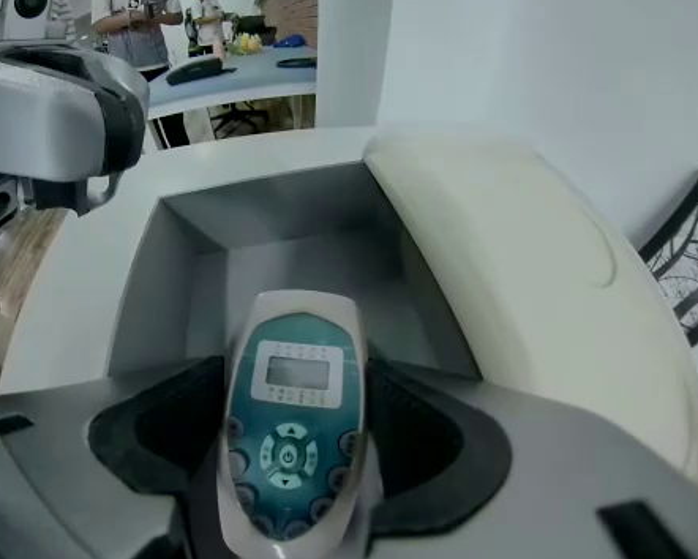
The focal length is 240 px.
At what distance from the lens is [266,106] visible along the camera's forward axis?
187.4cm

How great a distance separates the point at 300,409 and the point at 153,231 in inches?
4.28

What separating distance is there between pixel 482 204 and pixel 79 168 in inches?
5.85

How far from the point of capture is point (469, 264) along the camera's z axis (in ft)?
0.284

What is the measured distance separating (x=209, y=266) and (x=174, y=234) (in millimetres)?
34

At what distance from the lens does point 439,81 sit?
0.933 ft

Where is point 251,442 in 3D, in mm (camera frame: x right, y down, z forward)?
(-31, 60, 74)

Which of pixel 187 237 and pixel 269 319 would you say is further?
pixel 187 237

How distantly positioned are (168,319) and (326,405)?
0.089 meters

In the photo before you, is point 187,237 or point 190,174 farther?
point 190,174

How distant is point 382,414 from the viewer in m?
0.084

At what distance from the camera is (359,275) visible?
15.3 cm

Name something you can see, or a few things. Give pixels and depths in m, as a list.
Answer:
- remote (294,393): 0.084 m
- grey container (147,267): 0.088 m

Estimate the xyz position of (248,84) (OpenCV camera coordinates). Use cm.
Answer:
(-26.5, -55.9, 50.3)

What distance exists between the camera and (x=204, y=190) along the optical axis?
10.8 cm

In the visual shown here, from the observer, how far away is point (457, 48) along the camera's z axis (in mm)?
244

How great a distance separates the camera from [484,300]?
80mm

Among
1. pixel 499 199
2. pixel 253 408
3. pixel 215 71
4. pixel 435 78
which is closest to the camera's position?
pixel 253 408
